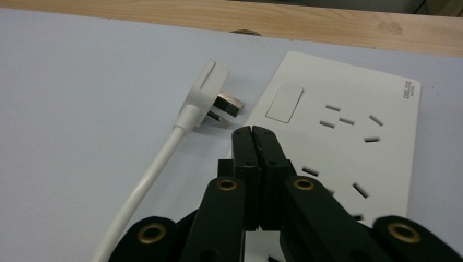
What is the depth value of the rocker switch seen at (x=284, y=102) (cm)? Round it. Its depth is about 14 centimetres.
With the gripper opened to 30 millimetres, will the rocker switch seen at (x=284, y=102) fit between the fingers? yes
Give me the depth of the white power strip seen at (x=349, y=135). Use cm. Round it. Estimated at 13 centimetres.
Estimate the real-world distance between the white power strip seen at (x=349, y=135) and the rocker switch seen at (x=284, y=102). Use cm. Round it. Approximately 4 centimetres.
